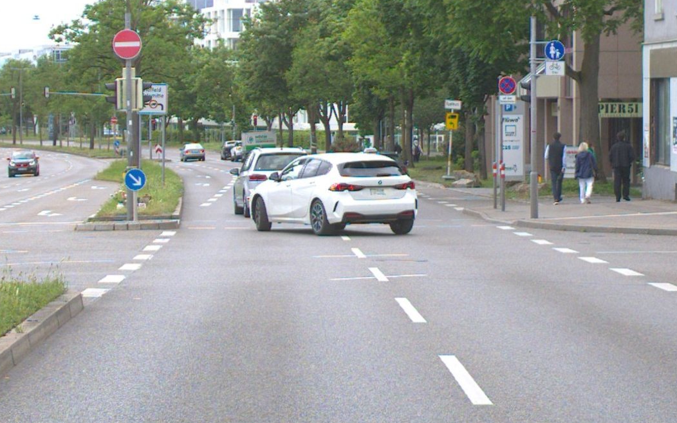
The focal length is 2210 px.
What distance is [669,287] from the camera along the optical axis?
80.7 feet

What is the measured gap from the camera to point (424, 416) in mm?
12619

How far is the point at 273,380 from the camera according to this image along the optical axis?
47.1 feet

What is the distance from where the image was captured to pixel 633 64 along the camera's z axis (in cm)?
7451

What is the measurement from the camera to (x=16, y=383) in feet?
46.3

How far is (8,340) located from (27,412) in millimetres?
2414

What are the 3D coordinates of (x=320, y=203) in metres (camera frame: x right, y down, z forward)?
(-0.32, -0.14, 39.83)

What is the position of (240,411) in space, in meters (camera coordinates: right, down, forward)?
(-0.57, 1.15, 12.74)

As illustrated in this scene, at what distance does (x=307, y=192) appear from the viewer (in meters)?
40.2

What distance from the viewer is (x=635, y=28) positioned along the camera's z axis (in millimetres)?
60757

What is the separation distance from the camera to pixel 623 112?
245ft

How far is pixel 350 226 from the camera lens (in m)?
38.8

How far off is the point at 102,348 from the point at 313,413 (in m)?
4.01

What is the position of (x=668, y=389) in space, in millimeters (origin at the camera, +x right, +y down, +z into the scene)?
(2117, 1137, 14181)
